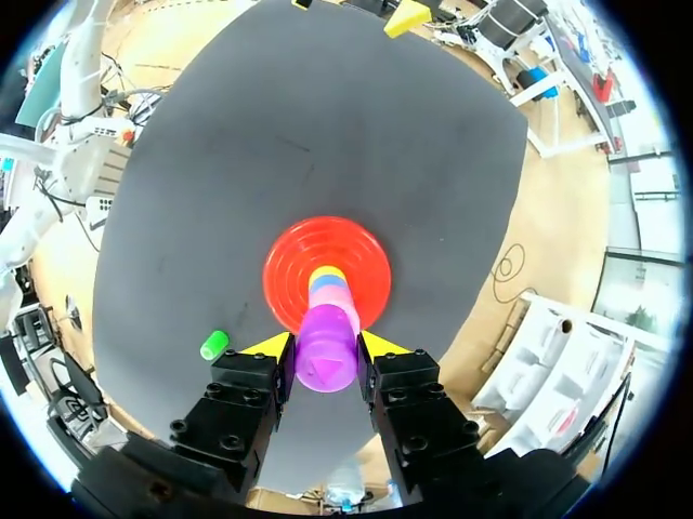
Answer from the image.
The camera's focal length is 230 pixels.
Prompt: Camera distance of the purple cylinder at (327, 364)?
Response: Roughly 10.0 cm

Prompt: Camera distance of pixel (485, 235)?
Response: Roughly 31.9 cm

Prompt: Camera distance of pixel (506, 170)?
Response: Roughly 31.2 cm

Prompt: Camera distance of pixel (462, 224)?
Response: Roughly 31.6 cm

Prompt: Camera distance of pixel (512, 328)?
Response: Roughly 102.6 cm

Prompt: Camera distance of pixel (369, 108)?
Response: Roughly 29.4 cm

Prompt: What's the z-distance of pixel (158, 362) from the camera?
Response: Roughly 32.3 cm

